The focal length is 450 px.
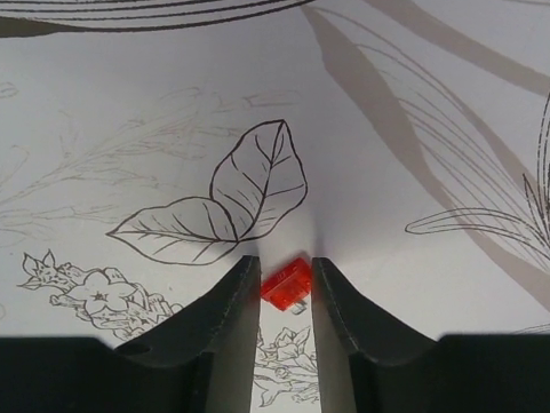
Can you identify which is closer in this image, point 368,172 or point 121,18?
point 121,18

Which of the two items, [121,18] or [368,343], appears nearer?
[368,343]

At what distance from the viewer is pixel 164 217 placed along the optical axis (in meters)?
0.142

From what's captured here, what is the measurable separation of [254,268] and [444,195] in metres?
0.066

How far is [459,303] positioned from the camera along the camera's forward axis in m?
0.167

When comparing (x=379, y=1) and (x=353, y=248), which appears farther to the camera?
(x=353, y=248)

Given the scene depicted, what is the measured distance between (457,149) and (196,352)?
0.339ft

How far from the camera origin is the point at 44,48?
116 mm

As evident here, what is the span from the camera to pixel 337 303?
9.8 cm

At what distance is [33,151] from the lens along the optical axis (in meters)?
0.129

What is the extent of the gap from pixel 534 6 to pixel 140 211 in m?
0.126

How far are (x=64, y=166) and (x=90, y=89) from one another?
0.99 inches

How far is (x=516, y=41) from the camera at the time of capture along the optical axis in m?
0.122

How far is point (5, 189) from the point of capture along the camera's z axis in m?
0.134

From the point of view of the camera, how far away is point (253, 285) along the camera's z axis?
14.8cm

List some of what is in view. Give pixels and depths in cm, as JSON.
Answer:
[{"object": "table", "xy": [413, 141], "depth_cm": 13.4}]

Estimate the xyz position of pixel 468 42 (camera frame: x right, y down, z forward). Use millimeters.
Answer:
(53, -45, 121)

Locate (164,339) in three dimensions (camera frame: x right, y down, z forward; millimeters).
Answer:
(-20, 23, 79)
